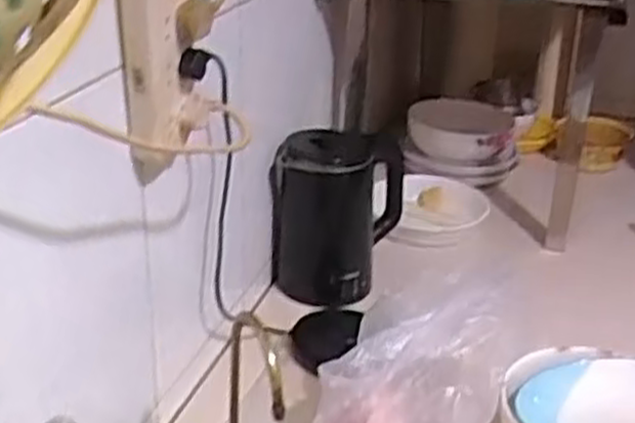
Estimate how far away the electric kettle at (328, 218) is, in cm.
114.5
